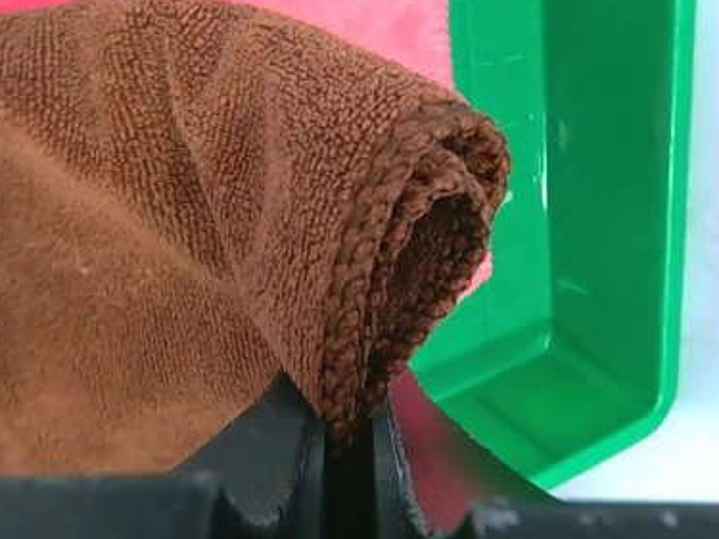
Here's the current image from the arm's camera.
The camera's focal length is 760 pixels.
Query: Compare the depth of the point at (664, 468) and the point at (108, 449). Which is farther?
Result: The point at (664, 468)
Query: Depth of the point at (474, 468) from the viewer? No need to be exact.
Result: 8 centimetres
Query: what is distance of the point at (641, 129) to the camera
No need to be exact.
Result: 26 centimetres
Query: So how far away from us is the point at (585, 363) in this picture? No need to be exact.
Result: 33 centimetres
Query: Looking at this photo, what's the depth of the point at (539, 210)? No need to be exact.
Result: 32 centimetres
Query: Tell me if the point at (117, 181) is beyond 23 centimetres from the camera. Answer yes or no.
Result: No
